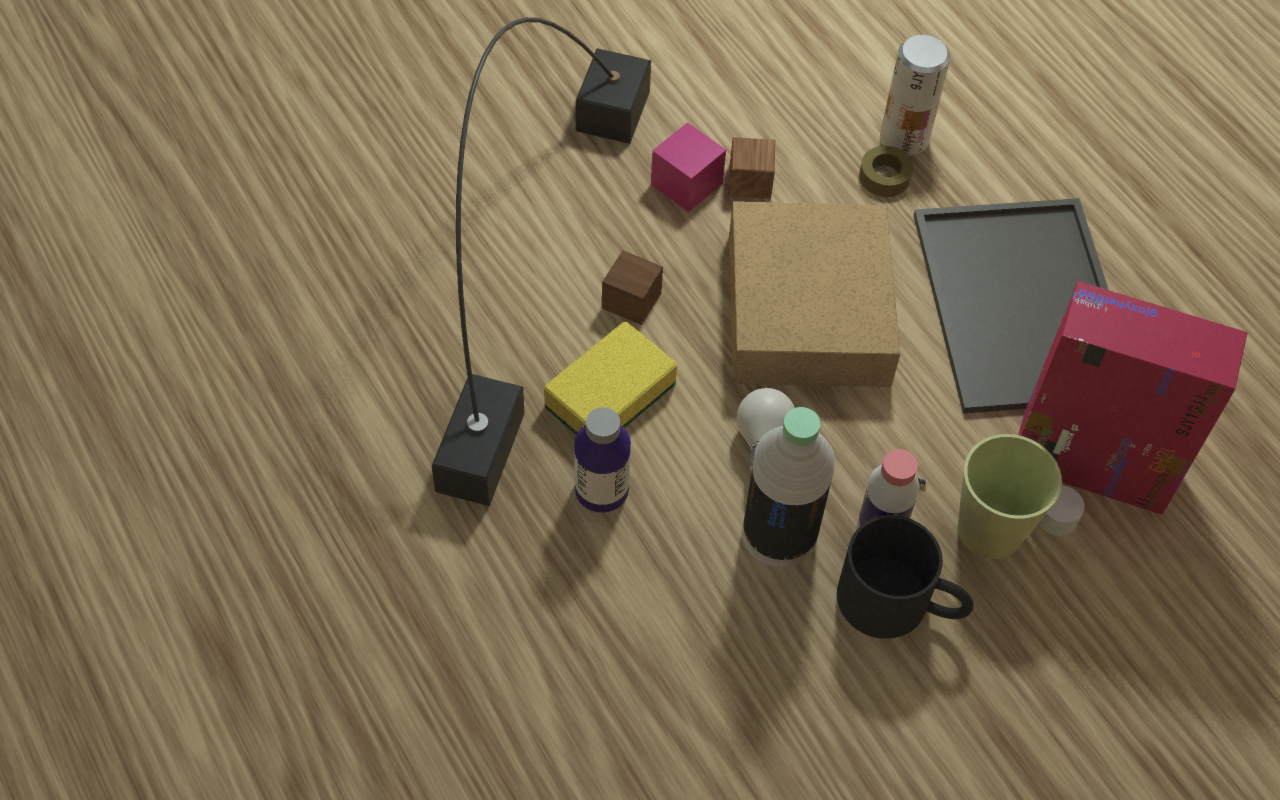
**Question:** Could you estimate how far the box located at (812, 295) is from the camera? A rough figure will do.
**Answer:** 1.7 m

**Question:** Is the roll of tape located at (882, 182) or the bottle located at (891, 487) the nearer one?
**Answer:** the bottle

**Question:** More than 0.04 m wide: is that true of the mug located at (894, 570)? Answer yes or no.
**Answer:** yes

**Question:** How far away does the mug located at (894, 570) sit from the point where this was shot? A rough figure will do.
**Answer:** 1.6 m

